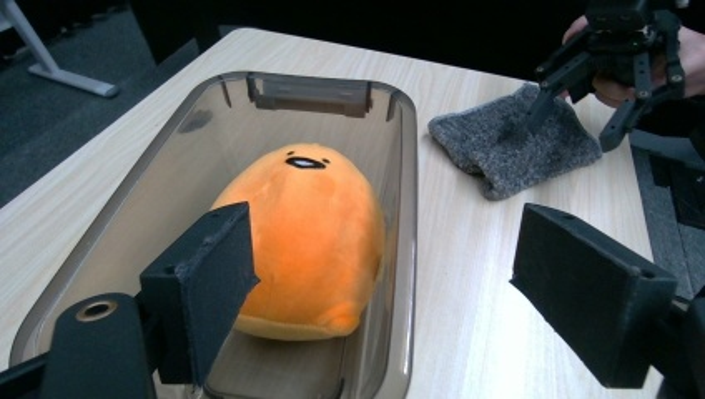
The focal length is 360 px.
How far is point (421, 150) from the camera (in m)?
0.42
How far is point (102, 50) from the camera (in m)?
1.90
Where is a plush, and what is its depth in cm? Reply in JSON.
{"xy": [316, 218], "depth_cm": 22.0}
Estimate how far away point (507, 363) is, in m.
0.27
